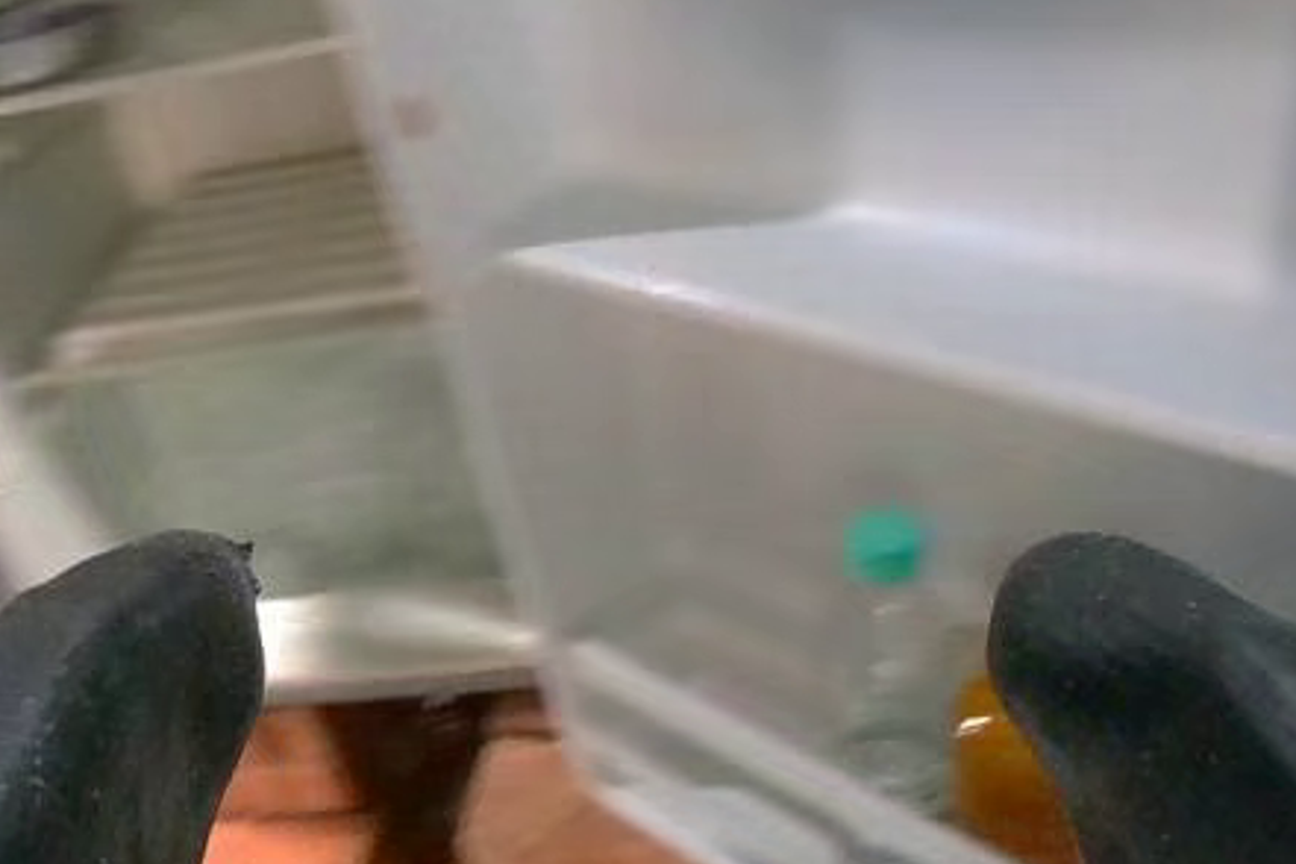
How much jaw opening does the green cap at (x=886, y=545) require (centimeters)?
About 3.0 cm, judging by the image.
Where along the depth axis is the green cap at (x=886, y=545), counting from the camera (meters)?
The depth is 0.460 m.
